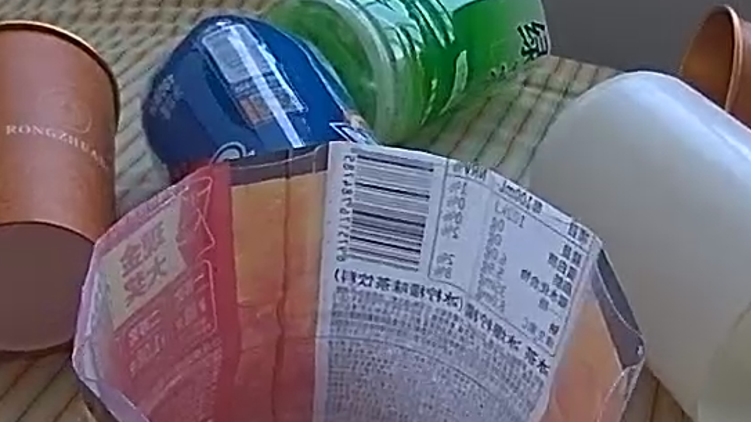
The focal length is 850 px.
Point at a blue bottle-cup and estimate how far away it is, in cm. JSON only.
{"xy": [241, 80], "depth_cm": 23.4}
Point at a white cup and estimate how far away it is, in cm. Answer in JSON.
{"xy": [724, 249], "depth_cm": 19.1}
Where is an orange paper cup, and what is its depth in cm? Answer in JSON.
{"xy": [13, 193], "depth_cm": 20.1}
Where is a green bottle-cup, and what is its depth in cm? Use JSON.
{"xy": [432, 28], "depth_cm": 29.1}
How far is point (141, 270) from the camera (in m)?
0.129
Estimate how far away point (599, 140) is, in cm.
23.1
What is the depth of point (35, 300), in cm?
21.5
